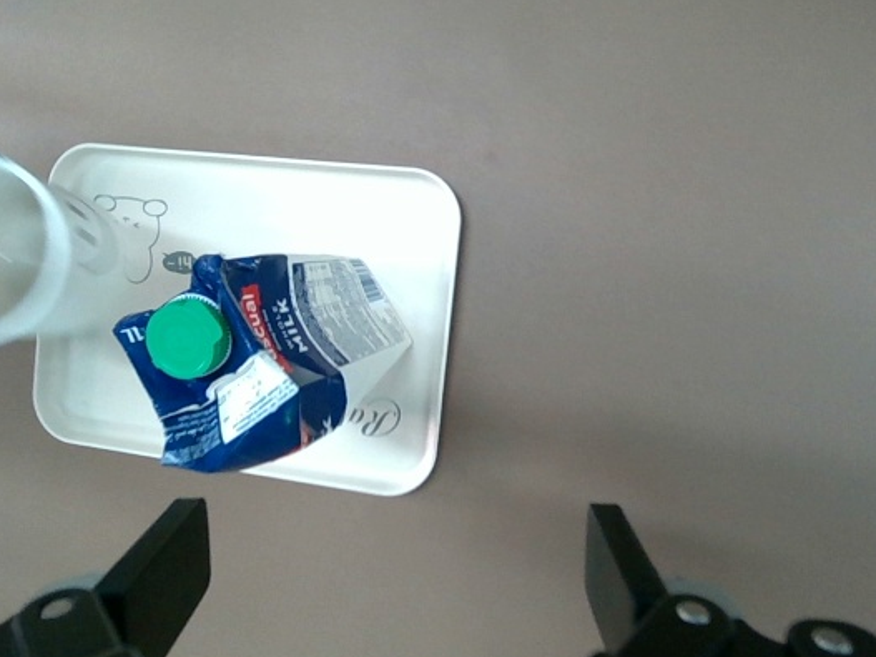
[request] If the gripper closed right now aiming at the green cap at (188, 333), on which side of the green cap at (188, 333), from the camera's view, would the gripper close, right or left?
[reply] Right
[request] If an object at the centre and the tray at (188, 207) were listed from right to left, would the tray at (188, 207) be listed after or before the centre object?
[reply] After
